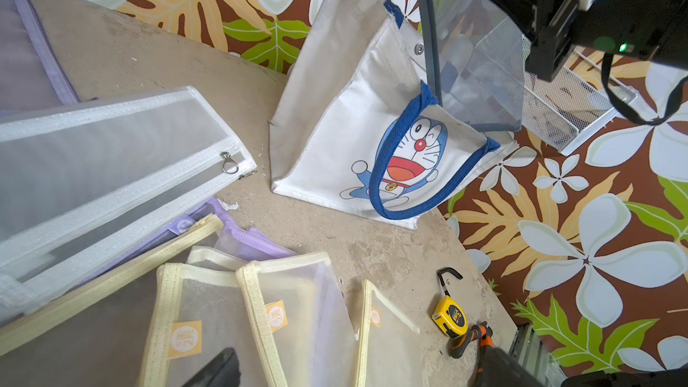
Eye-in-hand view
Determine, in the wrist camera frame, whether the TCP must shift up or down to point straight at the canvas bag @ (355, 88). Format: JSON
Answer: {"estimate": "up"}
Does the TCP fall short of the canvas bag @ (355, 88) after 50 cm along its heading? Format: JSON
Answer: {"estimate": false}
